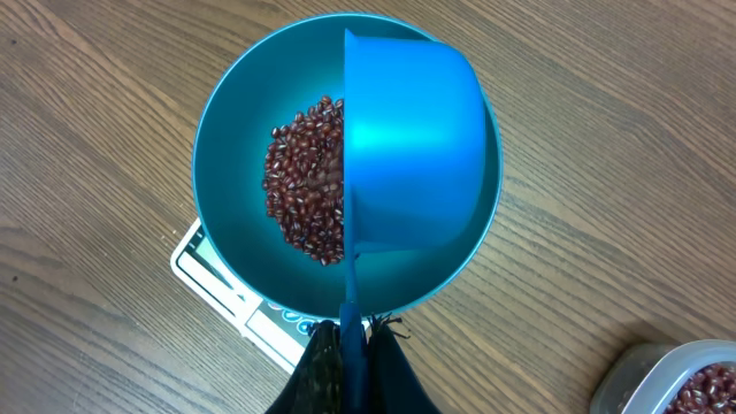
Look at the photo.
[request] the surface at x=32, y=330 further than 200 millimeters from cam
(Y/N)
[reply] Y.
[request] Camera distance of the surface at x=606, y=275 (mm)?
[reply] About 284 millimeters.
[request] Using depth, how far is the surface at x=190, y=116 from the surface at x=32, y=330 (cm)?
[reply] About 22.1 centimeters.
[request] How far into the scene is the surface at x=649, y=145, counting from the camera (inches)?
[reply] About 11.4 inches.
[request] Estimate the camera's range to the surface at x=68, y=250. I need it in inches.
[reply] About 12.3 inches.
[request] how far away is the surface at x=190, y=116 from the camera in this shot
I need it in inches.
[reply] About 12.4 inches.
